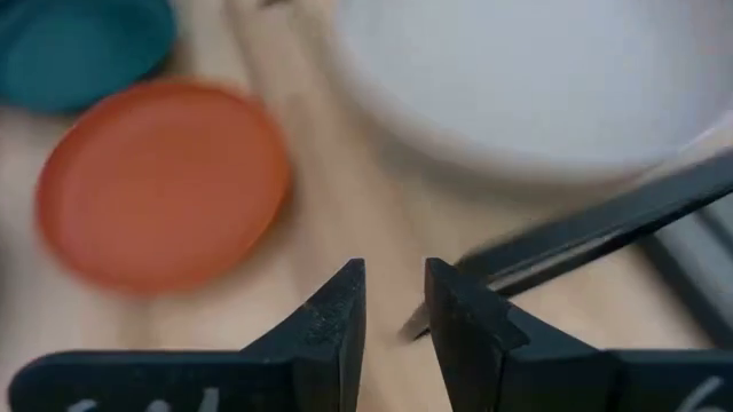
Estimate how far the orange plate @ (164, 183) sits to the left or right of the gripper tips. Answer: 18.8cm left.
In gripper-forward terms, how far away is the orange plate @ (164, 183) from the tips? Answer: 21.4cm.
